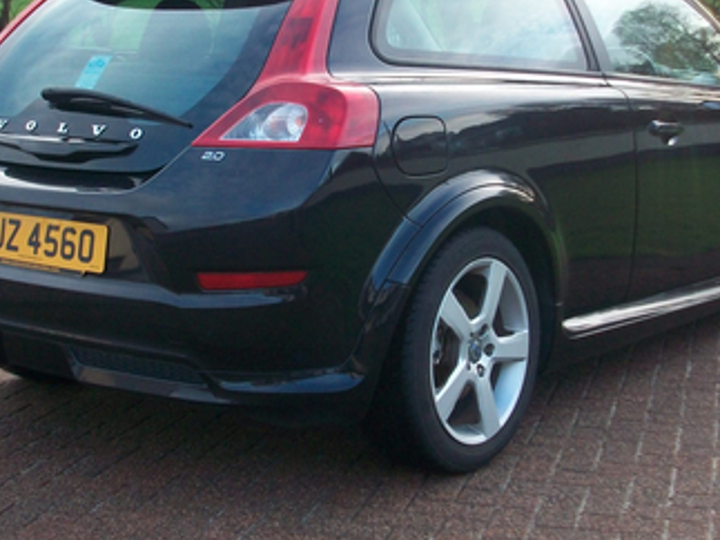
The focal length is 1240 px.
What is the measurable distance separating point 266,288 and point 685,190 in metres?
2.13

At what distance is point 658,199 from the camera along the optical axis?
4556mm

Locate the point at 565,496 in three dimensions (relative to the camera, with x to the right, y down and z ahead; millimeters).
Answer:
(594, 654, 3646)

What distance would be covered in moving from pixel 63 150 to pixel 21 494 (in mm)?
1003

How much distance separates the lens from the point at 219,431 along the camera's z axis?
418cm

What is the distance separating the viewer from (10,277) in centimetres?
350

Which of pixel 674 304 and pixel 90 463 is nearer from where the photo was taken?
pixel 90 463

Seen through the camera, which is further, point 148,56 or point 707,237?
point 707,237

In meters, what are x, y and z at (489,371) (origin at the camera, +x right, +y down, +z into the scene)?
(0.39, 0.31, 3.82)

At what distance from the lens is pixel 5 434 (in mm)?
4145

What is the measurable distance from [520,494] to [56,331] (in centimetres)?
141

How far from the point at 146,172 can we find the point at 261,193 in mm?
349

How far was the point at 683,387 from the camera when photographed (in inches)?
186

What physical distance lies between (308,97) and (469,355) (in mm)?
973

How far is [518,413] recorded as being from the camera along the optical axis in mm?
3963

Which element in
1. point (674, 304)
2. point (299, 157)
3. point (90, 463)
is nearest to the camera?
point (299, 157)

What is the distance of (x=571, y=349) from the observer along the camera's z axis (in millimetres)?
4206

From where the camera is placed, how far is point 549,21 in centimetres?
431

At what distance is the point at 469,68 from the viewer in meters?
3.86

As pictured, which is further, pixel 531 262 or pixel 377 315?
pixel 531 262

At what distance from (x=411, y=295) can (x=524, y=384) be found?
67cm

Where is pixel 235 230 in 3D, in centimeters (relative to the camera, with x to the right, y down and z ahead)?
(-32, -10, 321)

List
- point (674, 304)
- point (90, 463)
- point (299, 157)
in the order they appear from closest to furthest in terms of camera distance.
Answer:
point (299, 157)
point (90, 463)
point (674, 304)
